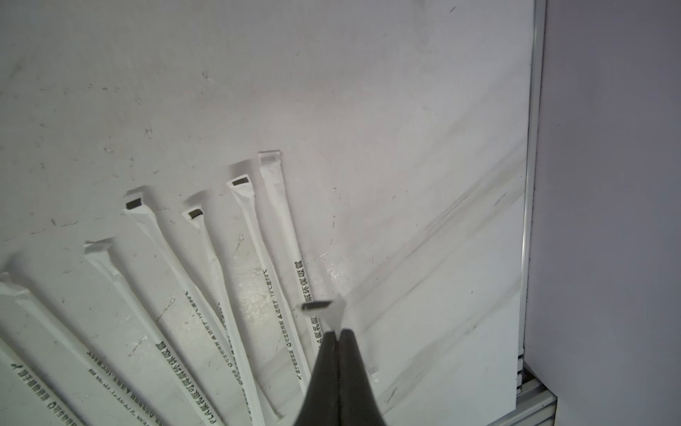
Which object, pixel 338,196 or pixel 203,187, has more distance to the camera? My answer is pixel 338,196.
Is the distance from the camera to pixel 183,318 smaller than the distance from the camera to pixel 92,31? Nope.
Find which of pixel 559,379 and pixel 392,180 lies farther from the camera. The more distant is pixel 559,379.
